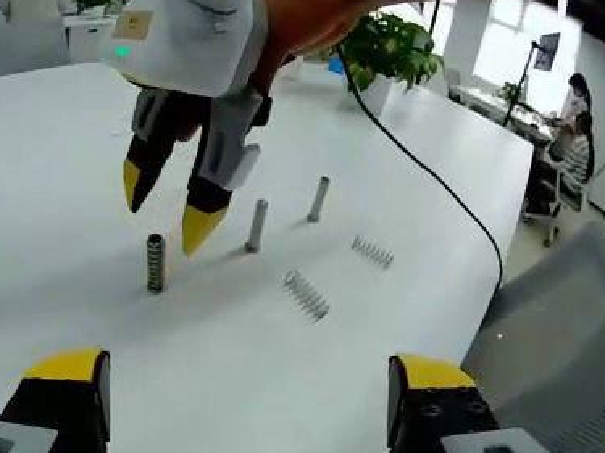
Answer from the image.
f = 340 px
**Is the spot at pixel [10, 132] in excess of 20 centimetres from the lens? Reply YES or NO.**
YES.

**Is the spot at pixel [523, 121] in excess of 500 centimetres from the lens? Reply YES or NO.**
NO.

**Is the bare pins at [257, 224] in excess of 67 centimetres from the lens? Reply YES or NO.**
NO.

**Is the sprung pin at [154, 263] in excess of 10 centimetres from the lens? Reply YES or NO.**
YES.

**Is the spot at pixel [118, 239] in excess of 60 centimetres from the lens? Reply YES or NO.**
NO.

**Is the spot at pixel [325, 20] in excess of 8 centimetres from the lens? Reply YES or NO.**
YES.

